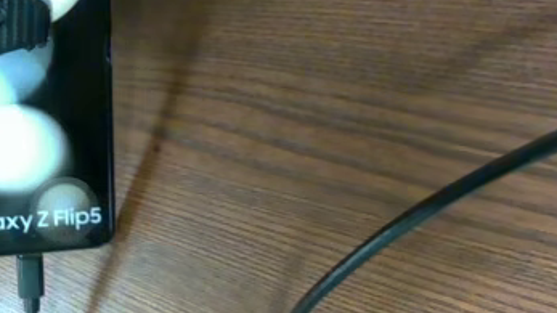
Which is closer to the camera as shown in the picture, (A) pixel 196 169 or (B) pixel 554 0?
(B) pixel 554 0

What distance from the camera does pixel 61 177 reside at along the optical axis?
7.74 inches

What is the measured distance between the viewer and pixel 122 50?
0.234 meters

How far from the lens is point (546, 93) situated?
0.168m

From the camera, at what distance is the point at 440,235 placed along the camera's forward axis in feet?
0.563

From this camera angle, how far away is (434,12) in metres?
0.185

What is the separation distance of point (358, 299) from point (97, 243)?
0.106m

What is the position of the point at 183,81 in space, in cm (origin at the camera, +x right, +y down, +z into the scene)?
(-4.1, -3.2, 21.8)

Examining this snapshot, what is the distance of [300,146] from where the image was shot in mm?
194

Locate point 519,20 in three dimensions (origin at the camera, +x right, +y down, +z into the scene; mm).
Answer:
(73, -42, 175)

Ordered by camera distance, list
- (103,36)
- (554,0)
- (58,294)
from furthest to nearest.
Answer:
(58,294) → (103,36) → (554,0)

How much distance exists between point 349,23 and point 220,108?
5.8 cm

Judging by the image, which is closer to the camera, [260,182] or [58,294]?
[260,182]

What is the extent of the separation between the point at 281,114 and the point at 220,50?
0.040 metres

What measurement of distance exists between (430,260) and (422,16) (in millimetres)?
81

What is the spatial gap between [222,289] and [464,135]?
10.0 centimetres

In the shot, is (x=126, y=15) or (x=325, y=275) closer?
(x=325, y=275)

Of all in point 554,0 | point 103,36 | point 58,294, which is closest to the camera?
point 554,0

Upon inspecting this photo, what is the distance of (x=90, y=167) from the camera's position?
200 millimetres

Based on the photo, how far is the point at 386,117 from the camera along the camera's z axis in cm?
18.4

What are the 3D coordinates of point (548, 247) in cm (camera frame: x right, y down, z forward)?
(7.6, 2.6, 16.1)

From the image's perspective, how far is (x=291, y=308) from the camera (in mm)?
185

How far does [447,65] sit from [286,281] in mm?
90
